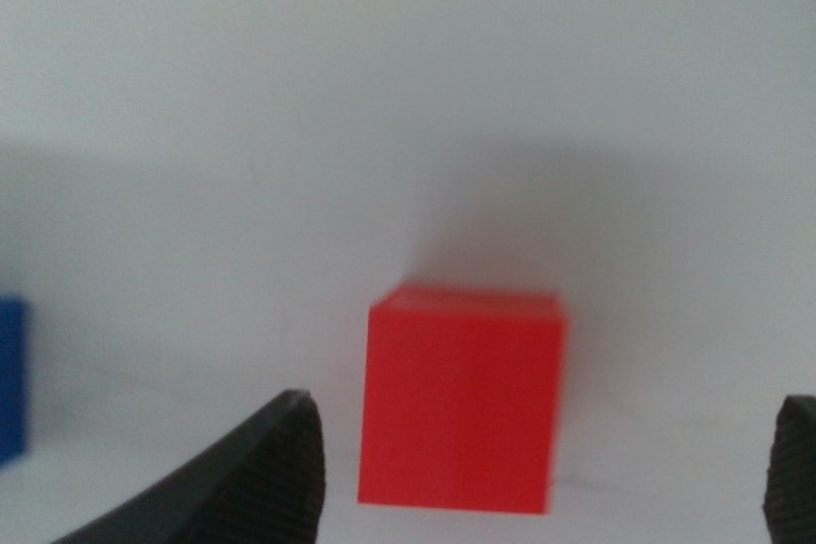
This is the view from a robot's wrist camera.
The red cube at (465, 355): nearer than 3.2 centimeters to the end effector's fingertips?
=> No.
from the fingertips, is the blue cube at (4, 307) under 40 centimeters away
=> Yes.
